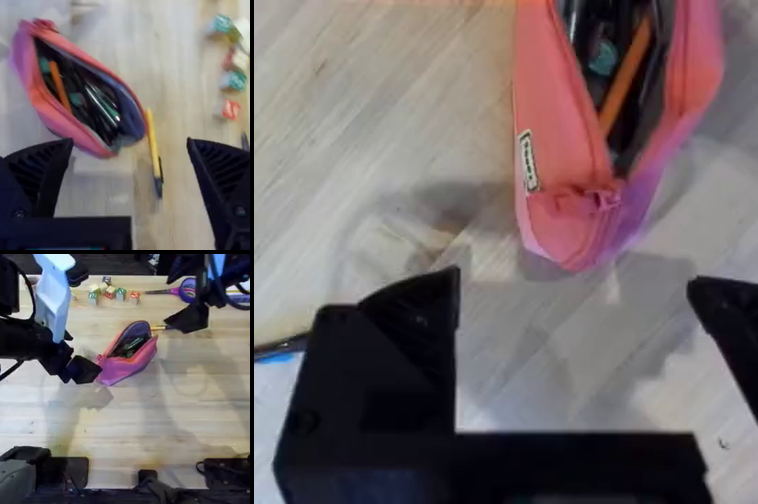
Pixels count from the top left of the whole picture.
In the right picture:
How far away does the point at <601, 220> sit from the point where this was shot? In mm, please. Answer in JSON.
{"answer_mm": 262}
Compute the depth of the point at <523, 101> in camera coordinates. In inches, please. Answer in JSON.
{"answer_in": 11.6}
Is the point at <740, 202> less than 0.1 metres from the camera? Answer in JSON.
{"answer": false}
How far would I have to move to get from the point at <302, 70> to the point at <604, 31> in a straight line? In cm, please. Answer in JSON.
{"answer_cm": 19.9}
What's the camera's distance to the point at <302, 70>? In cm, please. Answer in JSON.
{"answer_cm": 33.9}
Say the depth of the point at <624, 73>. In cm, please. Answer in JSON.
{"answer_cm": 31.0}
